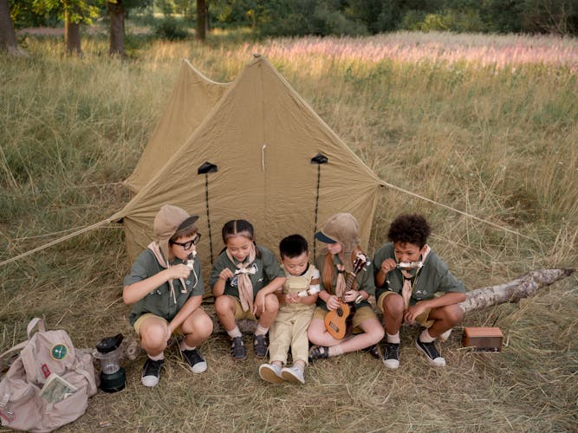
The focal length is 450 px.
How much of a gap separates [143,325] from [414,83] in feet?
23.1

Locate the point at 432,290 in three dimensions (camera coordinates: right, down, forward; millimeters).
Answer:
(949, 488, 2960)

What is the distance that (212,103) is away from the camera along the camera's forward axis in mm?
4213

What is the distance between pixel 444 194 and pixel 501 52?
20.9 ft

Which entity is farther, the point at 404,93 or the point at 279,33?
the point at 279,33

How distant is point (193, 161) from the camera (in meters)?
3.13

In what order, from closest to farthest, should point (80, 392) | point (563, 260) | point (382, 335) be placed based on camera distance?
point (80, 392)
point (382, 335)
point (563, 260)

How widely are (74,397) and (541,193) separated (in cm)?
462

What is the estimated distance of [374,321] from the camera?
2998mm

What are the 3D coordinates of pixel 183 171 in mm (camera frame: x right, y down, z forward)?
(-727, -314, 3121)

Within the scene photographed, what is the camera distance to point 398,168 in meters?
5.49

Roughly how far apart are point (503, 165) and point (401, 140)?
1.46 meters

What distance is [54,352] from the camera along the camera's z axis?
2.41m

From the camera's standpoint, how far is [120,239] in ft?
13.3

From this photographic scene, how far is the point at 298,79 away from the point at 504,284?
6.27m

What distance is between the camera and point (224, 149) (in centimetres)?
319

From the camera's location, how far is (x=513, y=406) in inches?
104

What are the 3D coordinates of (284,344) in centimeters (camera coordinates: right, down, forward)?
(-3, 82, 291)

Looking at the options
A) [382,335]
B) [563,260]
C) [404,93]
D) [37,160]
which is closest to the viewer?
[382,335]

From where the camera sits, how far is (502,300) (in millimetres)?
3366

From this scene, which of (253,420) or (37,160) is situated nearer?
(253,420)

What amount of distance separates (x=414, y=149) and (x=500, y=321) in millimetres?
2949

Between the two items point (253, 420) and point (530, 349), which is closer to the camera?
point (253, 420)
